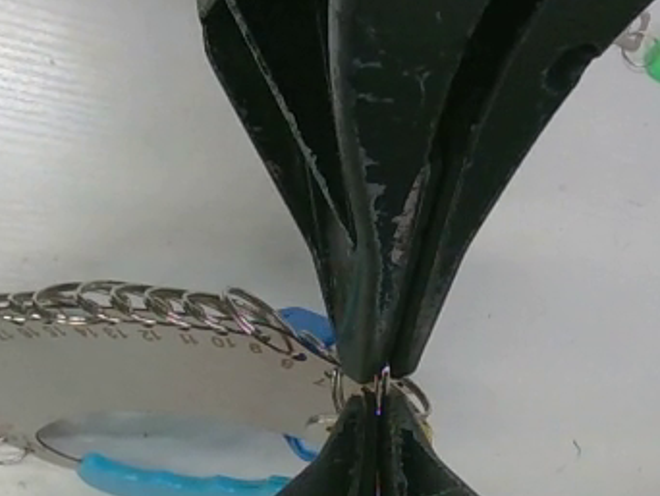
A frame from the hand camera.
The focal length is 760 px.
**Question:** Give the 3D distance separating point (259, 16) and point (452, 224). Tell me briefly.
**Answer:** Between point (259, 16) and point (452, 224), the distance is 47 mm.

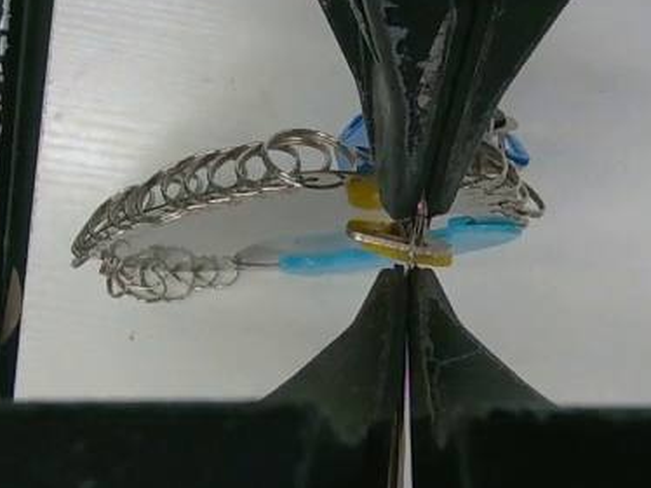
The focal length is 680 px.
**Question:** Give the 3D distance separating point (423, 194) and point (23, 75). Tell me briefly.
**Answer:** Between point (423, 194) and point (23, 75), the distance is 197 mm.

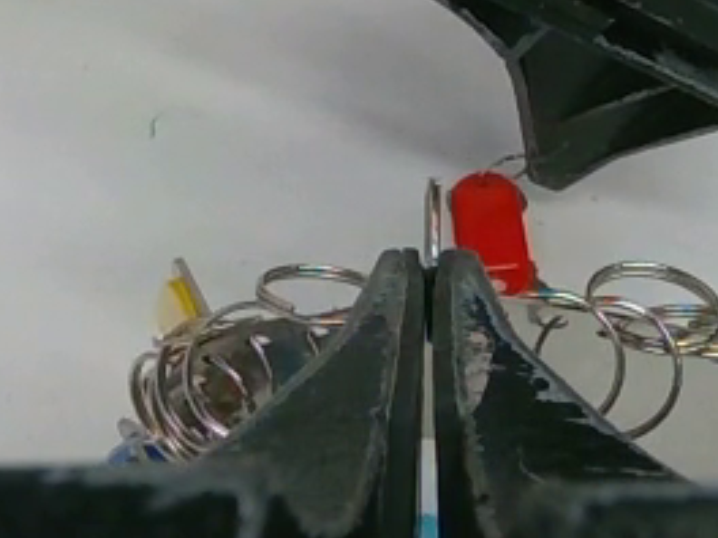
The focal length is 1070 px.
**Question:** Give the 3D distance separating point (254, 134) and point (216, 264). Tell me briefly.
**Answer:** Between point (254, 134) and point (216, 264), the distance is 54 mm.

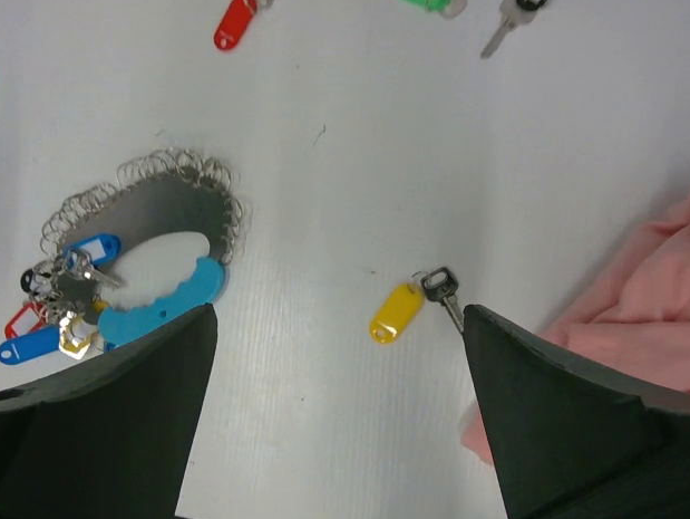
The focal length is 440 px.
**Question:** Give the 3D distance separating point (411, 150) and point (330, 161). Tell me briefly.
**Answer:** Between point (411, 150) and point (330, 161), the distance is 61 mm.

